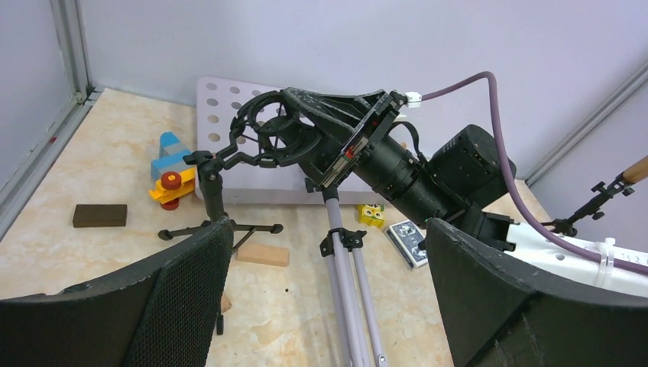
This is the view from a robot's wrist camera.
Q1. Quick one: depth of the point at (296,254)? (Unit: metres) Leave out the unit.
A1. 0.529

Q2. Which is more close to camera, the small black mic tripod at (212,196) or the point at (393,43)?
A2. small black mic tripod at (212,196)

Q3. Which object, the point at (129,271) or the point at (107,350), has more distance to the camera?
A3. point at (129,271)

